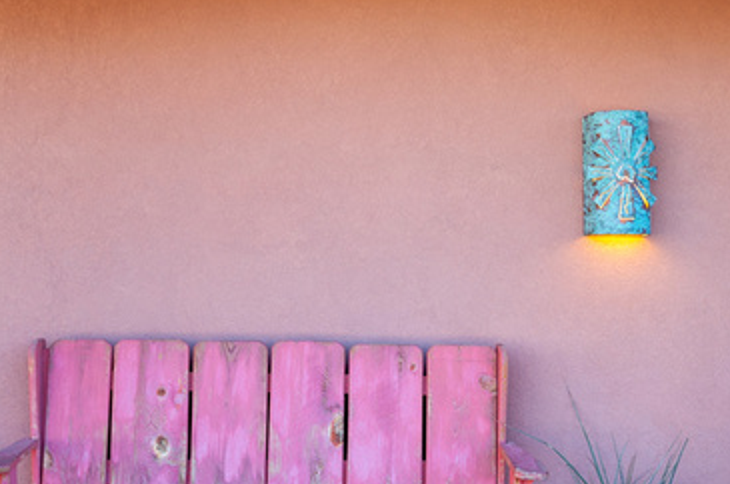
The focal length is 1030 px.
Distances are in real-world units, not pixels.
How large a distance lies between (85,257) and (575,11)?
1.97m

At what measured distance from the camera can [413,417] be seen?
3481mm

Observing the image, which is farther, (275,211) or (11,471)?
(275,211)

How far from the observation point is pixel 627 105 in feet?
12.0

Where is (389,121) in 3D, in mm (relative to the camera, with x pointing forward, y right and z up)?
(3699, 88, 435)

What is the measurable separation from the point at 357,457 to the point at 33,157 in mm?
1567

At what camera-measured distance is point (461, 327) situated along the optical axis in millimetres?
3670

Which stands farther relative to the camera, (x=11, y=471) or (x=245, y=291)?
(x=245, y=291)

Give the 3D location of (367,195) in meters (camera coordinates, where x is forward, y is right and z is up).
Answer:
(3.70, 0.01, 0.17)

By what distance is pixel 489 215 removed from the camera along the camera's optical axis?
3684 mm

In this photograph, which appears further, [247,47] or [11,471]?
[247,47]

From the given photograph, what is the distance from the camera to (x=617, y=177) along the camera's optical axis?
3490 millimetres

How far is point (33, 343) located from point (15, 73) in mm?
962

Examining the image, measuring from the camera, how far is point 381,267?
12.1 ft

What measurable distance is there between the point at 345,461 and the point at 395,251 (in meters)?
0.77

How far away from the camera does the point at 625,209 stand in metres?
3.47

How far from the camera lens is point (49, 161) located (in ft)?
12.2

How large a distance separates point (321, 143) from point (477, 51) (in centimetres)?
65

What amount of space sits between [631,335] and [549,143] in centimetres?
75

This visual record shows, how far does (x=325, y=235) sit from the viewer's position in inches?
146

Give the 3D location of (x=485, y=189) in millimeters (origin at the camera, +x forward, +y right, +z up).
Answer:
(3683, 433, 190)
